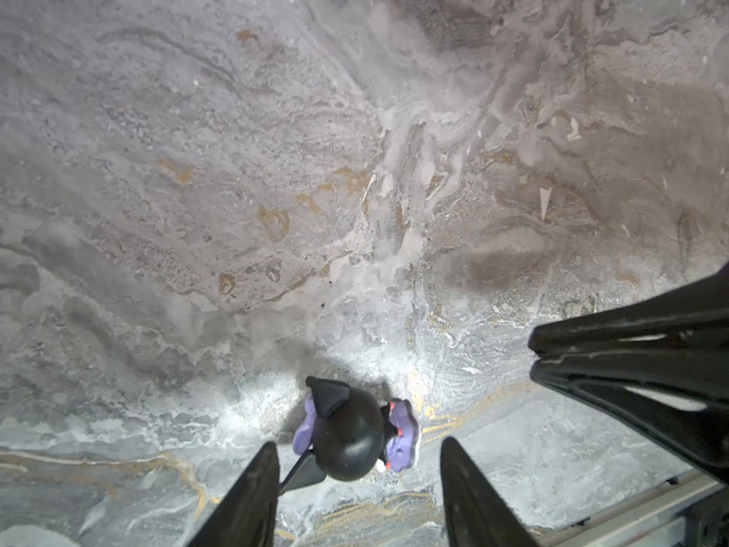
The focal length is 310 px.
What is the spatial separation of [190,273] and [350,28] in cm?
13.1

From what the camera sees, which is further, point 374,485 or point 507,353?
point 507,353

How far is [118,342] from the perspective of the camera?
12.2 centimetres

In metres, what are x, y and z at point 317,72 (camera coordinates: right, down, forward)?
(-0.022, -0.088, 0.144)

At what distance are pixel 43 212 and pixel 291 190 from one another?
0.300 ft

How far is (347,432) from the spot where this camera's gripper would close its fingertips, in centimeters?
3.4

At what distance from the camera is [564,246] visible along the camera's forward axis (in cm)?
20.6

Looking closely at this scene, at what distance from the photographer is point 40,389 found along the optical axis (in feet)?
0.373

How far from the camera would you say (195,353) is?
0.132 m

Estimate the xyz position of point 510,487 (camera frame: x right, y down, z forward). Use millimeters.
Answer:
(95, 131, 199)

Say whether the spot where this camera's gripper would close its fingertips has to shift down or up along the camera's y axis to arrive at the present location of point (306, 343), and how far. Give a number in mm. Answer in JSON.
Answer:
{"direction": "up", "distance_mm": 20}

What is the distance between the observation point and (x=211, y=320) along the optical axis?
0.133 m

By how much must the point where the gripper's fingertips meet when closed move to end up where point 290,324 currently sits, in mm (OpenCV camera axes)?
(-34, -29, 51)

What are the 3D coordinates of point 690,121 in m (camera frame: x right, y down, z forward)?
(0.255, -0.112, 0.246)

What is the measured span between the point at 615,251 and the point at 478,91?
15.0 centimetres

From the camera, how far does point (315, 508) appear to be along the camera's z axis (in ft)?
0.503

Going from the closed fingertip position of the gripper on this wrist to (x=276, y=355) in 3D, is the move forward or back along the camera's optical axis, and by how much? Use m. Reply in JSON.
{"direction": "forward", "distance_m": 0.049}

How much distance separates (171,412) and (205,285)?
53mm

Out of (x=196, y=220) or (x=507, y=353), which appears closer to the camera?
(x=196, y=220)

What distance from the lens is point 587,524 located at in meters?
0.226

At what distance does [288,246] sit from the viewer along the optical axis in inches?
5.64

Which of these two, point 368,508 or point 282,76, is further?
point 368,508

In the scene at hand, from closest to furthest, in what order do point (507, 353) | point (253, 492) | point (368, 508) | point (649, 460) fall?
point (253, 492) → point (368, 508) → point (507, 353) → point (649, 460)

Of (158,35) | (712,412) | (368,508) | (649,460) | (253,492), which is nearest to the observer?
(253,492)

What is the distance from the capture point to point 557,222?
0.663 feet

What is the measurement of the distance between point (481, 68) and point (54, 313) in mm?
229

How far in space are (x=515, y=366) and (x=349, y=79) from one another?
0.599ft
